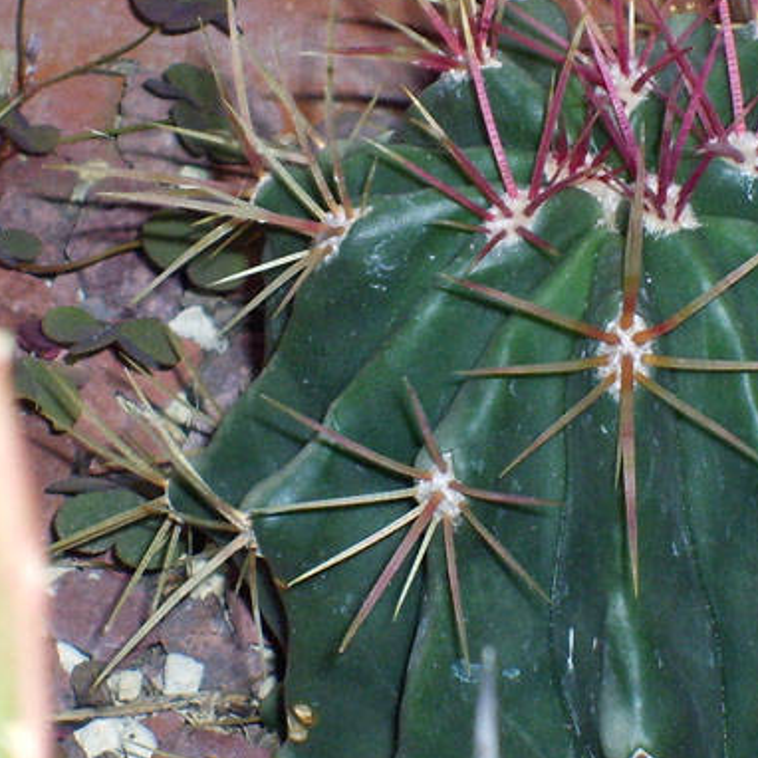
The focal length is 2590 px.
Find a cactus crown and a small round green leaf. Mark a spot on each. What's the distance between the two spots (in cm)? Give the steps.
Cactus crown: pixel (641, 453), depth ≈ 26.7 cm
Small round green leaf: pixel (181, 243), depth ≈ 35.7 cm
Difference across the image ≈ 7.2 cm
Depth difference = 35.7 − 26.7 = 9.0 cm
Distance = √(difference across the image² + depth difference²) = √(7.2² + 9.0²) = 11.5 cm
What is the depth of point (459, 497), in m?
0.27
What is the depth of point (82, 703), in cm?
33.3
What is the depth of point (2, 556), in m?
0.16
